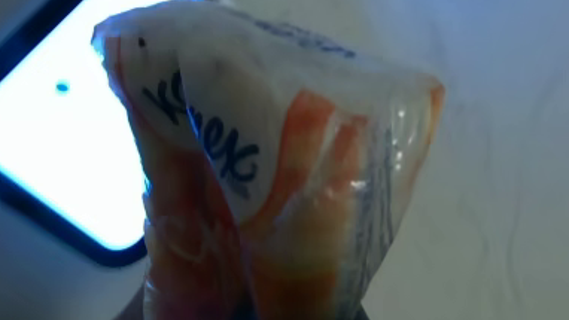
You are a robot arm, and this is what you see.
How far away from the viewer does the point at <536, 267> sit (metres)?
0.314 metres

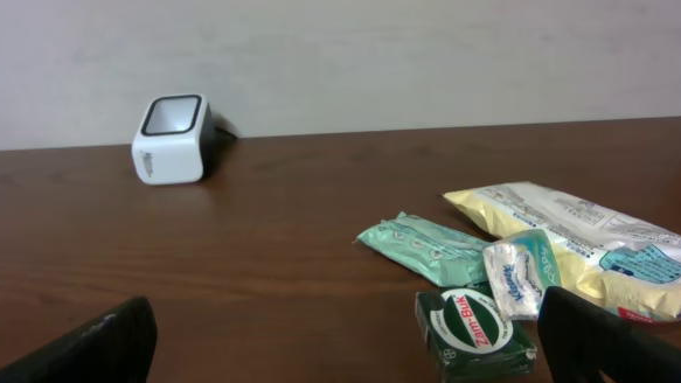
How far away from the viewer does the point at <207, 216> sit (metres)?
0.436 metres

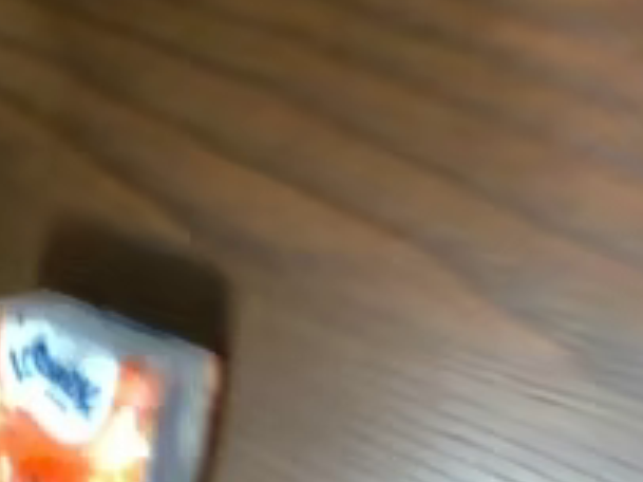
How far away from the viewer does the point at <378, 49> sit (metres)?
0.212 metres

